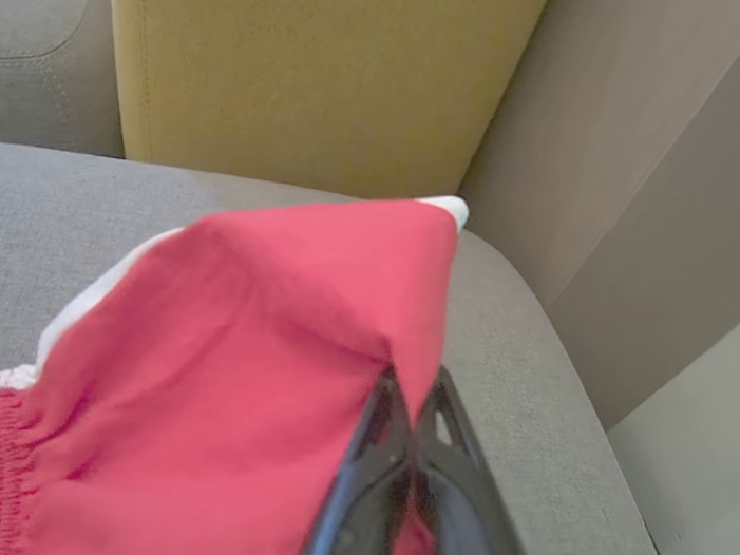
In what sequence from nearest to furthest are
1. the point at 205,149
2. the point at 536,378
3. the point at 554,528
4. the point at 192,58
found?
the point at 554,528 < the point at 536,378 < the point at 192,58 < the point at 205,149

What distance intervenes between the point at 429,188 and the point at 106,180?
28.0cm

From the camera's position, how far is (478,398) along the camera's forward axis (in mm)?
271

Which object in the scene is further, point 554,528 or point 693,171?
point 693,171

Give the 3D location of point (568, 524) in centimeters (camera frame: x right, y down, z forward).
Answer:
(9.3, 11.6, 22.7)

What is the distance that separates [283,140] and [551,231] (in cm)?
22.5

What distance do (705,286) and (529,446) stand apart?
238 mm

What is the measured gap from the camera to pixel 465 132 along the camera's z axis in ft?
1.517

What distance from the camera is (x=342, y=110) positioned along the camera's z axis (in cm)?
42.6

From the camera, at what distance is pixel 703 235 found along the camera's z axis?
1.150 feet

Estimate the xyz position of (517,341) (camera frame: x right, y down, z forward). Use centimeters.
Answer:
(9.4, 4.0, 32.1)

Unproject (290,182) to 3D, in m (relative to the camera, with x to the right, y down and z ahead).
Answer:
(-0.067, -0.081, 0.467)

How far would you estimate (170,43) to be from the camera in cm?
38.2

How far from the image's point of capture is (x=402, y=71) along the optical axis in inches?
16.14

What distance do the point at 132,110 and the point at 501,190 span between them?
308mm

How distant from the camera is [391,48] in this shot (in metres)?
0.395

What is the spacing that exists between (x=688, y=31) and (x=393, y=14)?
0.188m

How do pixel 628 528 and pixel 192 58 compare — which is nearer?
pixel 628 528

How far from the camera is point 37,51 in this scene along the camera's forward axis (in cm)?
45.2

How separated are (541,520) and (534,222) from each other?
0.843 feet

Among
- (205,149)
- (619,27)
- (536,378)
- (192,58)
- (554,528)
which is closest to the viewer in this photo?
(554,528)

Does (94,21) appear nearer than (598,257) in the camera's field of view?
No

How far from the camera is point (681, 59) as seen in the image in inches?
11.99
